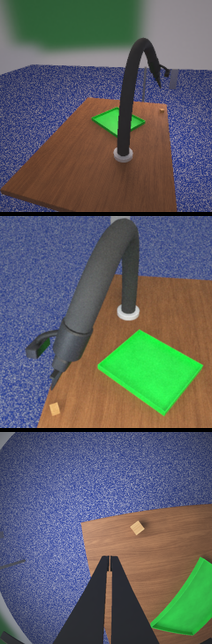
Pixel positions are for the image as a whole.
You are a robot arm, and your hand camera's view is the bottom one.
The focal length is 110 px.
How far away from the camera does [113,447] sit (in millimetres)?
914

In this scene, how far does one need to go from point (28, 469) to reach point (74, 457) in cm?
97.7

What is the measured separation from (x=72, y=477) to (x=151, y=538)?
117.1 centimetres

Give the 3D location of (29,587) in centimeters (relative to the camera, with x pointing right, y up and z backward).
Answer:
(-136.2, -88.5, -146.4)

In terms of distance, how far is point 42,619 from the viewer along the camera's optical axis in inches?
60.06

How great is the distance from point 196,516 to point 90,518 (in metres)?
0.936

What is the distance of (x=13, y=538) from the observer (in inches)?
57.34

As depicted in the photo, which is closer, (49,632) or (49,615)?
(49,615)

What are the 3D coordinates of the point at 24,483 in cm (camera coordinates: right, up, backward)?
(-135.5, 90.9, -129.3)

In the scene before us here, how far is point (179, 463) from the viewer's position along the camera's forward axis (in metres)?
0.758

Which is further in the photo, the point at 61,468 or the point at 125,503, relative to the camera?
the point at 61,468

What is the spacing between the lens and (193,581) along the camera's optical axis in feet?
0.713

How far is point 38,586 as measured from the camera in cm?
137.9

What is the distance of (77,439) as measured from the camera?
100.3 cm

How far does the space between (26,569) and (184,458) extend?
2652 millimetres

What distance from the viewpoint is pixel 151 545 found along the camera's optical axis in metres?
0.245

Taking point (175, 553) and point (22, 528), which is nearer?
point (175, 553)
